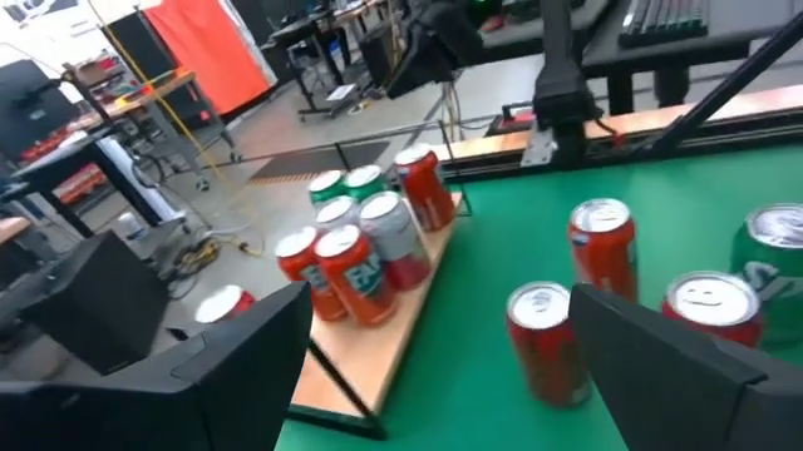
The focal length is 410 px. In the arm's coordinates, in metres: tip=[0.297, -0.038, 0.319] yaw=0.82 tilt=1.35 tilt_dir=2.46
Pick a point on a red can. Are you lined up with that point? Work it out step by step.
Red can: at (712, 301)
Going straight down, the gripper lands: below the image
Error right in the image ≈ 0.166 m
Error up in the image ≈ 0.140 m
Image right, in the arm's axes = (cos(yaw), sin(yaw)) = (cos(0.82), sin(0.82)) = (0.682, 0.731)
Image up, in the arm's axes = (-sin(yaw), cos(yaw)) = (-0.731, 0.682)
Move = error right * image right + error up * image up = 0.166 * (0.682, 0.731) + 0.140 * (-0.731, 0.682) = (0.011, 0.217) m
New position = tip + move = (0.297, -0.038) + (0.011, 0.217) = (0.308, 0.179) m
Length of the move = sqrt(0.011^2 + 0.217^2) = 0.217 m
Lined up (within 0.02 m)? 0.217 >= 0.02, so no
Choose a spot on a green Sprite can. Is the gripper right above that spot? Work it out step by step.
Green Sprite can: at (768, 242)
Going straight down, the gripper lands: below the image
Error right in the image ≈ 0.230 m
Error up in the image ≈ 0.179 m
Image right, in the arm's axes = (cos(yaw), sin(yaw)) = (cos(0.82), sin(0.82)) = (0.682, 0.731)
Image up, in the arm's axes = (-sin(yaw), cos(yaw)) = (-0.731, 0.682)
Move = error right * image right + error up * image up = 0.230 * (0.682, 0.731) + 0.179 * (-0.731, 0.682) = (0.026, 0.290) m
New position = tip + move = (0.297, -0.038) + (0.026, 0.290) = (0.323, 0.252) m
Length of the move = sqrt(0.026^2 + 0.290^2) = 0.291 m
Lined up (within 0.02 m)? 0.291 >= 0.02, so no
